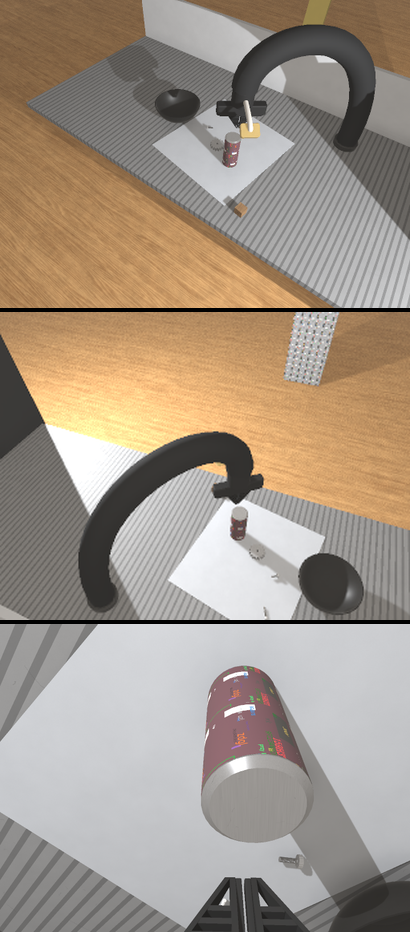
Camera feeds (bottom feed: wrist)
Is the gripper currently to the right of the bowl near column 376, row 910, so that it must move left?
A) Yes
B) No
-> B
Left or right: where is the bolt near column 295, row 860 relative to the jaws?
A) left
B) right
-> B
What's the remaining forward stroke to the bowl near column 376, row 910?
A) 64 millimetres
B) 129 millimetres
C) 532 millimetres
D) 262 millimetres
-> B
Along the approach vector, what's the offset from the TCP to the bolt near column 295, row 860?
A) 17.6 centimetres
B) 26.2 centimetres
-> A
